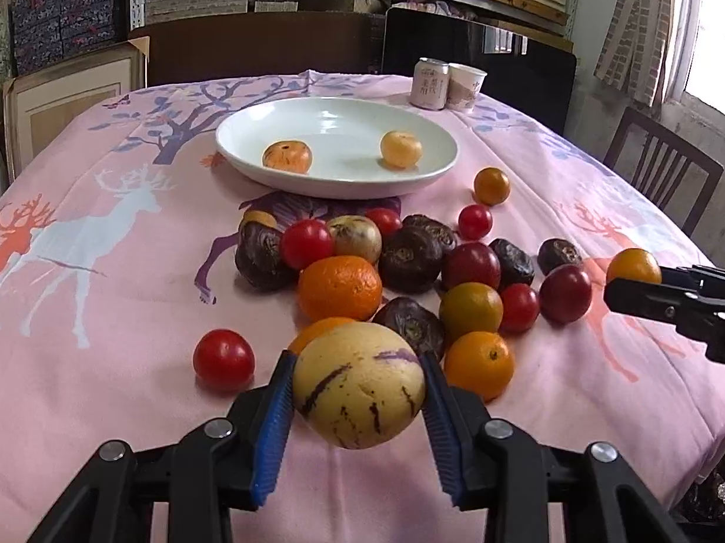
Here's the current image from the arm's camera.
3D dist the orange tomato seen at x=634, y=262 to the paper cup seen at x=465, y=79 = 53.1cm
the yellow purple-striped fruit seen at x=357, y=376 measured width = 3.7cm
the yellow purple-striped fruit seen at x=357, y=376 camera range = 9.5cm
nearer of the white plate and the large orange seen at x=337, y=286 = The large orange
